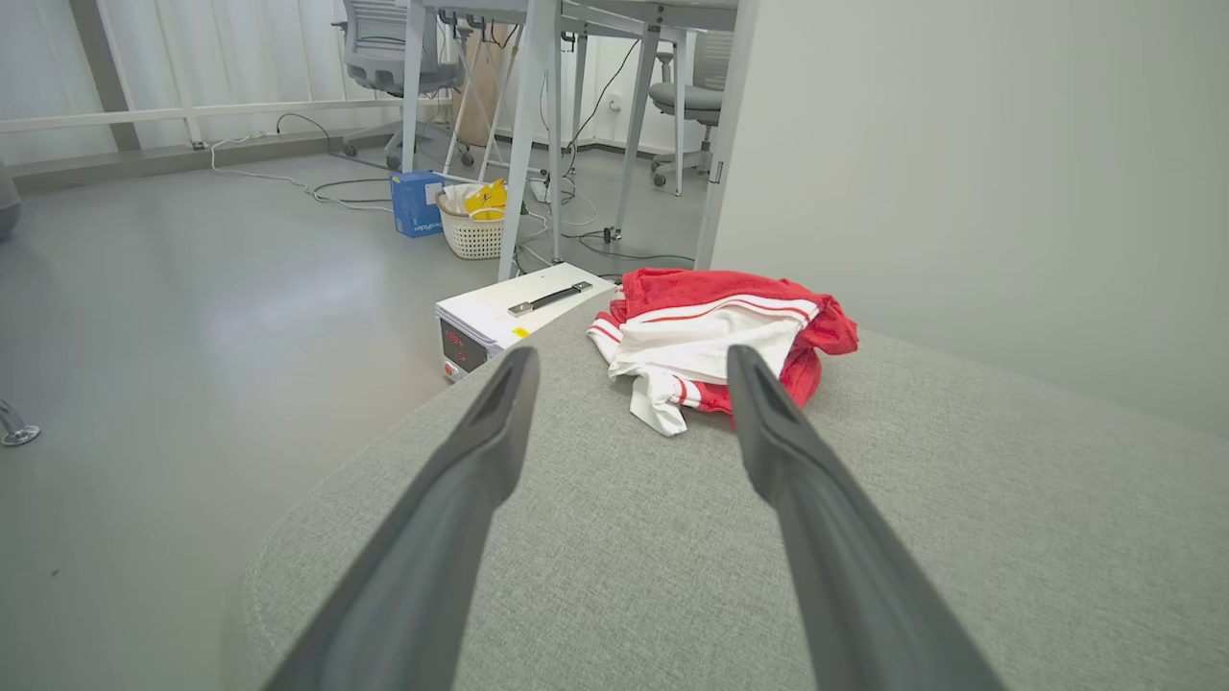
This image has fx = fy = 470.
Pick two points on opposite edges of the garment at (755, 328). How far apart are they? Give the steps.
True size: about 16.8 cm
Endpoints: (608, 363), (841, 309)
Size in pixels = sqrt((841 - 608)^2 + (363 - 309)^2) = 239 px
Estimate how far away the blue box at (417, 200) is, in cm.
160.2
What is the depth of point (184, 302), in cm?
125.8
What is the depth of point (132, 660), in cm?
51.9
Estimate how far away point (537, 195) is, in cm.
215.9
